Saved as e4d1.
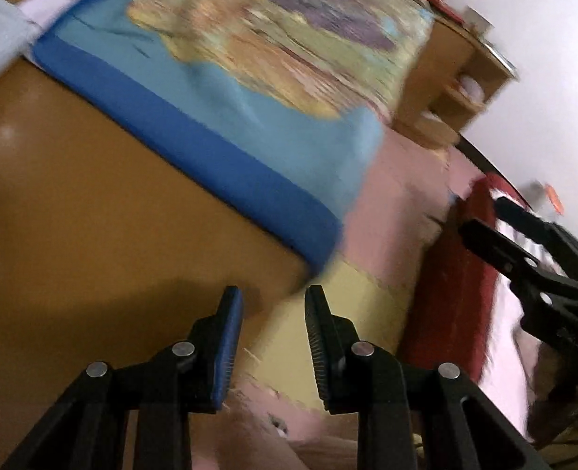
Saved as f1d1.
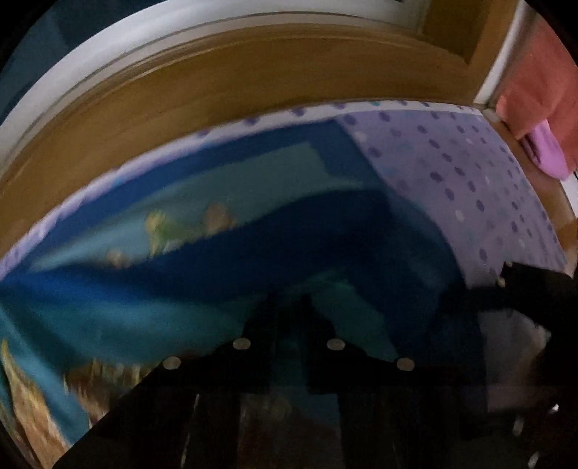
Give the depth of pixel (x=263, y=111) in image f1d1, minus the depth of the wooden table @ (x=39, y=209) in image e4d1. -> 7 cm
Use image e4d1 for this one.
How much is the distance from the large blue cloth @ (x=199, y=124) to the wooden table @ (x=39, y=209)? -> 11 cm
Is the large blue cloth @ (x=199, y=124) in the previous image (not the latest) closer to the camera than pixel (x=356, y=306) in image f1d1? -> no
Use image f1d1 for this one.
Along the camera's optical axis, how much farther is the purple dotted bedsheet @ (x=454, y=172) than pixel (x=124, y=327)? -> 7 cm
